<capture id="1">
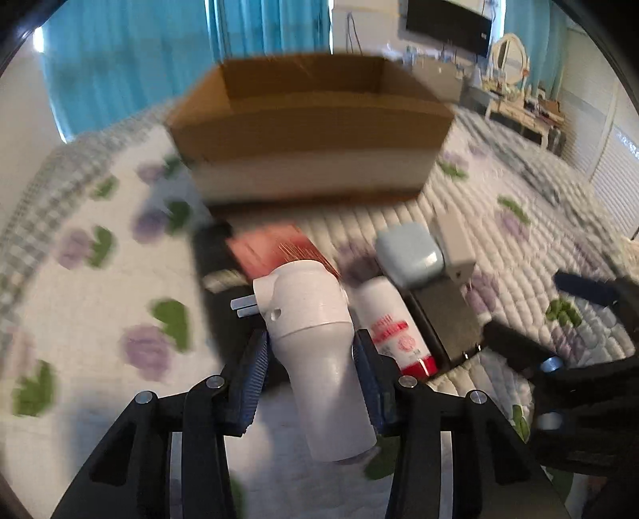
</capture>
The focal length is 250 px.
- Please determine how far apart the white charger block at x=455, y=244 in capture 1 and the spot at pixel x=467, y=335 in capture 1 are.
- 7.3 cm
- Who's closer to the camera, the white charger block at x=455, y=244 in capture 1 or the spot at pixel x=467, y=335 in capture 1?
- The spot at pixel x=467, y=335 in capture 1
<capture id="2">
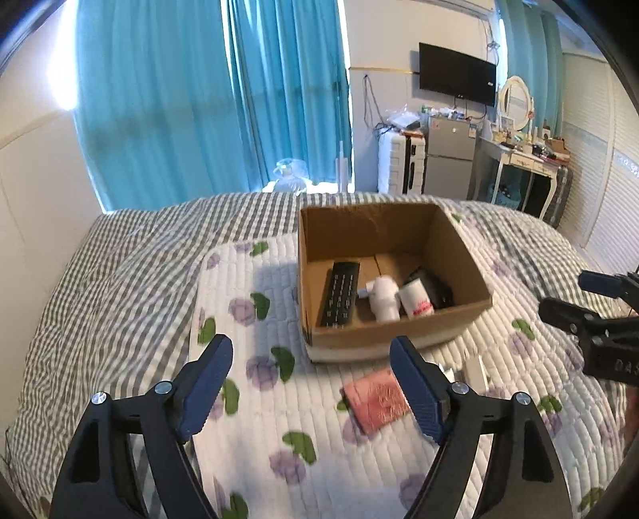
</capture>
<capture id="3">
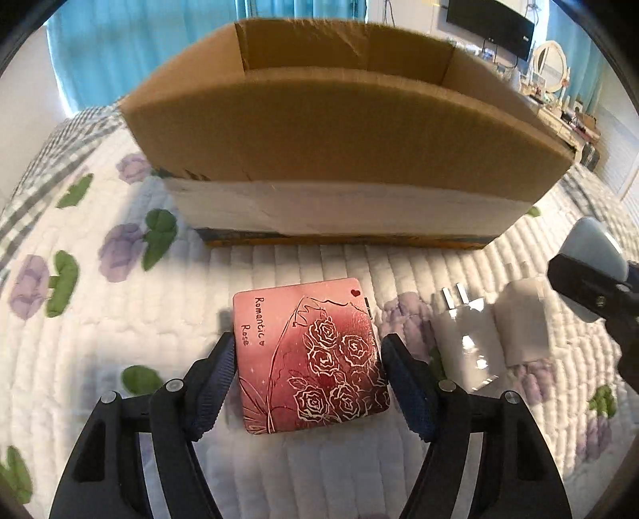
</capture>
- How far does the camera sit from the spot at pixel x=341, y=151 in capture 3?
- 7.6 cm
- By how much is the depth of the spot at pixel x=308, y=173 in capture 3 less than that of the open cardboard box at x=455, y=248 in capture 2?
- 20.5 cm
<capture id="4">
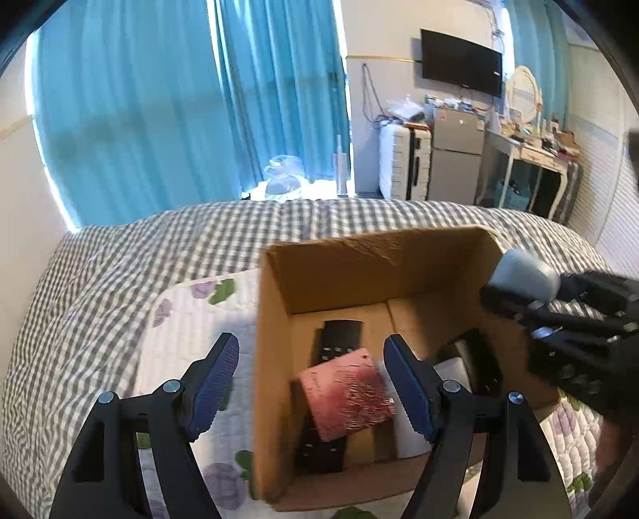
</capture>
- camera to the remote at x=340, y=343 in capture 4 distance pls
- 22.6 cm
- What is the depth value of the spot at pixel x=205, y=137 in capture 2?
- 123.8 cm
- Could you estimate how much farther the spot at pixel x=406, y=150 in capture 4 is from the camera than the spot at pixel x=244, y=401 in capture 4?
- 107.6 cm
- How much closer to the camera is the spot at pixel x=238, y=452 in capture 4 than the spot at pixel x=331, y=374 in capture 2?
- 11.1 cm
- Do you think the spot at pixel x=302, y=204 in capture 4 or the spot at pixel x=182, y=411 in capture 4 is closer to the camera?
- The spot at pixel x=182, y=411 in capture 4
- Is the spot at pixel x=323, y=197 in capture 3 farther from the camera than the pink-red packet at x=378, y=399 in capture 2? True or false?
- False
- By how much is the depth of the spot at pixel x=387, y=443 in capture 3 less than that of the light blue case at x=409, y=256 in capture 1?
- 6.4 cm
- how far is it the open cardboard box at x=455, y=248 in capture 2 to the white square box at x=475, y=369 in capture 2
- 16.2 cm
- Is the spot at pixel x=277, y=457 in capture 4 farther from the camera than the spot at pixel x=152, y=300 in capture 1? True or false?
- False
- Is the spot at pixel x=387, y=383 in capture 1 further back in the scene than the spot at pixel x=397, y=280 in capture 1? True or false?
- False
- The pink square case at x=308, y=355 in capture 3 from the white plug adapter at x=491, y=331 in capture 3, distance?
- 11.0 cm
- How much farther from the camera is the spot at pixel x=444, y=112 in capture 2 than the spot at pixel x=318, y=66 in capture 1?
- 104.4 cm
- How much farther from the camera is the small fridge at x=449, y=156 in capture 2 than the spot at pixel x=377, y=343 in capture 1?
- 122.2 cm
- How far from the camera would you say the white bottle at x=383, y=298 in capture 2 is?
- 30.8 cm
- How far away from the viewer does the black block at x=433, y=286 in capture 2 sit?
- 31.0 cm
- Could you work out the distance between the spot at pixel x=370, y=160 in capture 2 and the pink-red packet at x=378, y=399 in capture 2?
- 196.6 cm
